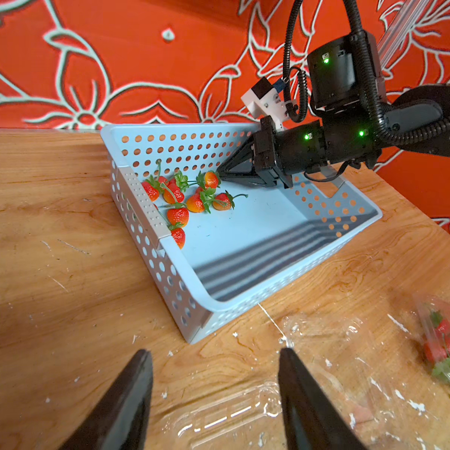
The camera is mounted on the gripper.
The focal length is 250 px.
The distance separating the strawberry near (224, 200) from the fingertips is 27 cm.
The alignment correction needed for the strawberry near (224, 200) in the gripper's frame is 2 cm right and 5 cm down.
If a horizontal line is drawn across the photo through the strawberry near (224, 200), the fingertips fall below it.
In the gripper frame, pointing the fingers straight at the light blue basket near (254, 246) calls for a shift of 5 cm right and 9 cm down.
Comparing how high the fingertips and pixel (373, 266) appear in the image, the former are lower.
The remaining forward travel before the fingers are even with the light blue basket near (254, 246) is 21 cm.
